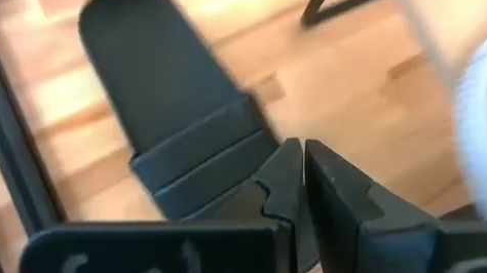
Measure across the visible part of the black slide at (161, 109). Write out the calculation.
Actual size ≈ 9.5 cm
Edge pixels: (127, 134), (221, 68)
Size in pixels = sqrt((221 - 127)^2 + (134 - 68)^2) = 115 px
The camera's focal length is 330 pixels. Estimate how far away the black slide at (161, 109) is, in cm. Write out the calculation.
Distance from the camera = focal length * actual size / size in pixels = 330 * 9.5 / 115 = 27.3 cm
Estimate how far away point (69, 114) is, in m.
0.283
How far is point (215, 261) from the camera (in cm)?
3.6
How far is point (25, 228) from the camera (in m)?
0.254
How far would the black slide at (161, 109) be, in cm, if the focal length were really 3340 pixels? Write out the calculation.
Distance from the camera = focal length * actual size / size in pixels = 3340 * 9.5 / 115 = 275.9 cm
